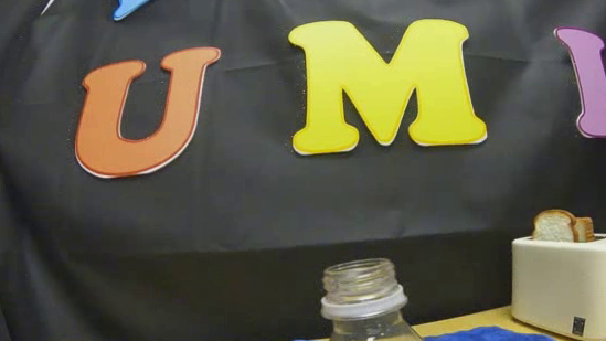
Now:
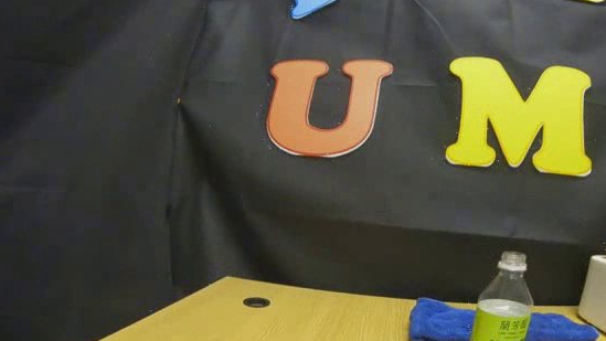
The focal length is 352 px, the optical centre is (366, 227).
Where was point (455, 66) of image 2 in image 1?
[295, 35]
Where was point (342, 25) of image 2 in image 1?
[167, 18]
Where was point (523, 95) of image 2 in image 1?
[385, 56]
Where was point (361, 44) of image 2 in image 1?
[186, 33]
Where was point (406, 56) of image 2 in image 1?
[238, 37]
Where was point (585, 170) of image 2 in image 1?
[479, 135]
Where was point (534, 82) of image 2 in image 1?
[398, 40]
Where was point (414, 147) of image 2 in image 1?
[252, 142]
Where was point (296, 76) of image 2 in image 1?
[108, 83]
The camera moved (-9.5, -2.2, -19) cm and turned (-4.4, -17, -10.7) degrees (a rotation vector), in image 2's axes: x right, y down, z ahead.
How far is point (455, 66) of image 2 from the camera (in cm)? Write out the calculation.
Match in image 1: (295, 35)
Lens distortion: too large to triangulate
Depth by eye: about 69.6 cm
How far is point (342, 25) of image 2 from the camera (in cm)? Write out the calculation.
Match in image 1: (167, 18)
Lens distortion: too large to triangulate
Depth by eye: about 76.0 cm
